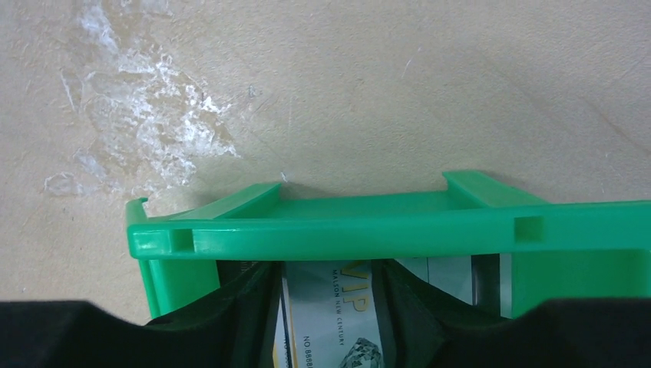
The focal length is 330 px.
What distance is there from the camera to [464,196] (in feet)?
0.373

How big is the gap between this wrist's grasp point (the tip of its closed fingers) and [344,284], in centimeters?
1.6

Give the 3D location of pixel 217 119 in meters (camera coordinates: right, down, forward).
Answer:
(-0.056, -0.034, 0.165)

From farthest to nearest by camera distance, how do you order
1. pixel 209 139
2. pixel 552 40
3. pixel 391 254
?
1. pixel 209 139
2. pixel 552 40
3. pixel 391 254

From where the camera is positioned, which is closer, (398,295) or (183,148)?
(398,295)

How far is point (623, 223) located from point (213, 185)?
0.524 ft

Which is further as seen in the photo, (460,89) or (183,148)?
(183,148)

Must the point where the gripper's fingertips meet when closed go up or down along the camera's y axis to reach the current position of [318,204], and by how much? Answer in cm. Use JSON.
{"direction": "up", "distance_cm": 2.8}

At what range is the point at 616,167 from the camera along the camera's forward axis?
0.145m

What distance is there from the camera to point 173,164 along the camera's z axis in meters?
0.172

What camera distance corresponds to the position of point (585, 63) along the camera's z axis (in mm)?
139

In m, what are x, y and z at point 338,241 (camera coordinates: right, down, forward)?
(0.002, 0.014, 0.086)

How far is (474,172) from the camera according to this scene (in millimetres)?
145

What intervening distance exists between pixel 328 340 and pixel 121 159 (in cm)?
14.2

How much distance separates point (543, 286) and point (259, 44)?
6.89 inches

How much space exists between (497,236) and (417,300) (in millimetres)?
25

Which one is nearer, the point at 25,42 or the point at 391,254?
the point at 391,254

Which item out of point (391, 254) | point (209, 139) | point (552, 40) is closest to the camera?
point (391, 254)

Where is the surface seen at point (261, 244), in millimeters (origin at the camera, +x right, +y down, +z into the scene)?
(-19, 15, 89)

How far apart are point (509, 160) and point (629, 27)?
0.228 ft

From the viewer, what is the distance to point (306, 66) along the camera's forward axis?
6.09 inches

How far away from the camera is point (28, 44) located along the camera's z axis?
6.72 inches

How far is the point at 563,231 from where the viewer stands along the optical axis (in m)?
0.077

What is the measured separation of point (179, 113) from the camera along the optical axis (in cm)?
16.7

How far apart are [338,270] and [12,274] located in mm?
201

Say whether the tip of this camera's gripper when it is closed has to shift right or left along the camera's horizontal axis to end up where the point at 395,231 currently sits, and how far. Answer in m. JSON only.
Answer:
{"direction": "right", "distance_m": 0.018}

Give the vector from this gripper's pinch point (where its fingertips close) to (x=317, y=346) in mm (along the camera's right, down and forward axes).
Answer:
(-4, 41, 15)
